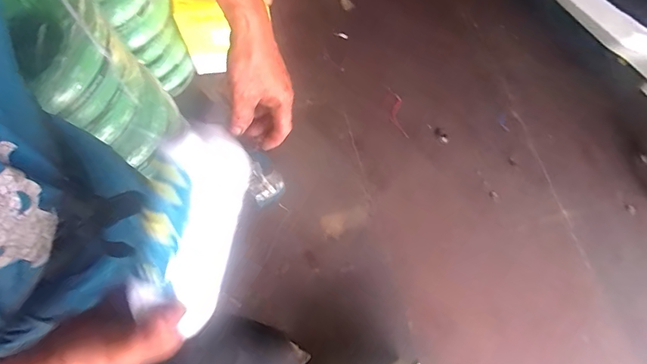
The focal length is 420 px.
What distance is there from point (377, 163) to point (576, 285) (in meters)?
0.714

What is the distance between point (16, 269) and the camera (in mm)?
328

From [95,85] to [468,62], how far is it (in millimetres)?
1338

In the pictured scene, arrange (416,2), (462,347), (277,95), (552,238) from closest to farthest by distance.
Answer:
(277,95)
(462,347)
(552,238)
(416,2)

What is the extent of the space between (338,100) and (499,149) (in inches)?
23.26

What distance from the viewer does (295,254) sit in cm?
128.5

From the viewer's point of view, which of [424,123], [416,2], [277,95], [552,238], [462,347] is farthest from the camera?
[416,2]

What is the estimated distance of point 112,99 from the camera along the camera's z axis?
87.3 centimetres

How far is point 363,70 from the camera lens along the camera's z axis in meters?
1.585

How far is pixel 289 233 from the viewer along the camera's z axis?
1.311m

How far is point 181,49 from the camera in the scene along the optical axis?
1377 mm

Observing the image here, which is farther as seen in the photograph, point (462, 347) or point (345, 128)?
point (345, 128)

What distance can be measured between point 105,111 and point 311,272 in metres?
0.710

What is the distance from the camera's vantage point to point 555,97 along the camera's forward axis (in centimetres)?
148.3

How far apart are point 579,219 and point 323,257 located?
84.6 cm

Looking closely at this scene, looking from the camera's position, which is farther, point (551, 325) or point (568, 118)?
point (568, 118)

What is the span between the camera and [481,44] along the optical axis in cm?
167.4

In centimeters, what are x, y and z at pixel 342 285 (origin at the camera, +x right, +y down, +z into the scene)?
(5.7, 30.9, 125.2)

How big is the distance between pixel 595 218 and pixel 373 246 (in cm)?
74.0

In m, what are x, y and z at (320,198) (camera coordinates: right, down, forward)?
(-0.009, 0.055, 1.367)

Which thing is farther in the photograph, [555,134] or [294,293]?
[555,134]

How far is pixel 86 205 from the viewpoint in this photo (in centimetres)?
38.4

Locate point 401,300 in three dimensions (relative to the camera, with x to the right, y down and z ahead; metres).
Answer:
(0.234, 0.353, 1.256)
